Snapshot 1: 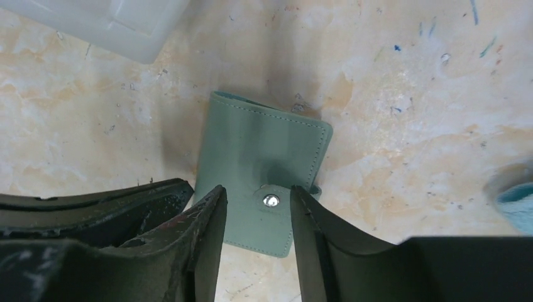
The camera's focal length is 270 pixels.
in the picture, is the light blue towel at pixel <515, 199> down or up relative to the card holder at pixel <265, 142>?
down

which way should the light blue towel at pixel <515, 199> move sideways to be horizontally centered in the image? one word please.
left

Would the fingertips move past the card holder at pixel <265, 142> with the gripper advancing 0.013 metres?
no

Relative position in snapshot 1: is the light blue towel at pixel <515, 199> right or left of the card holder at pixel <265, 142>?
right

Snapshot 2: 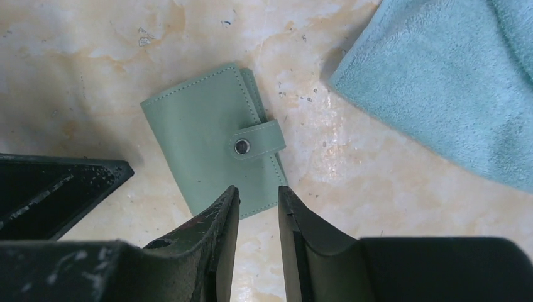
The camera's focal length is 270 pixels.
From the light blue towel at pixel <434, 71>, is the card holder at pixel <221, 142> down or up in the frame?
down

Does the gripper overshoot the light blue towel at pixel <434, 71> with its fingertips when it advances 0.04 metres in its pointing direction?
no

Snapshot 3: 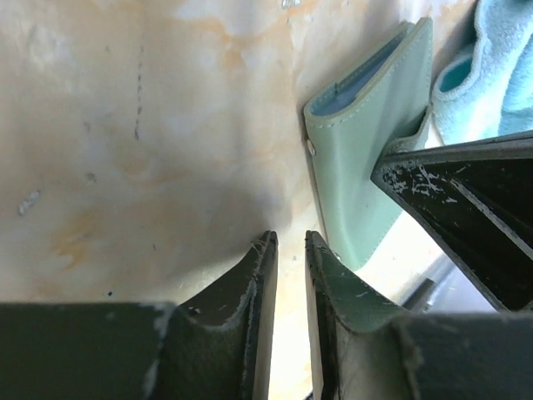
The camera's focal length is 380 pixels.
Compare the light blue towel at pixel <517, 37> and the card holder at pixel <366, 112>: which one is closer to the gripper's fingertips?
the card holder

